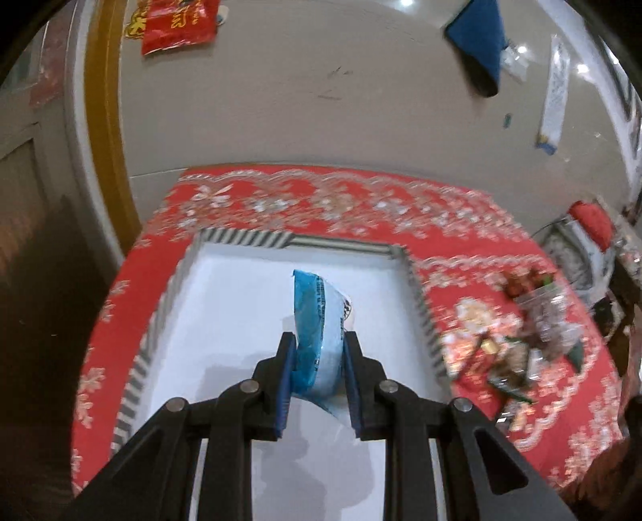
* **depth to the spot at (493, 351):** 8 inches
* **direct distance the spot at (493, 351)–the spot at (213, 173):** 21 inches
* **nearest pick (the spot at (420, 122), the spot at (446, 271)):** the spot at (446, 271)
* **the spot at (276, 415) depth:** 3 inches
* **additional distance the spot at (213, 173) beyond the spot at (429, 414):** 14 inches
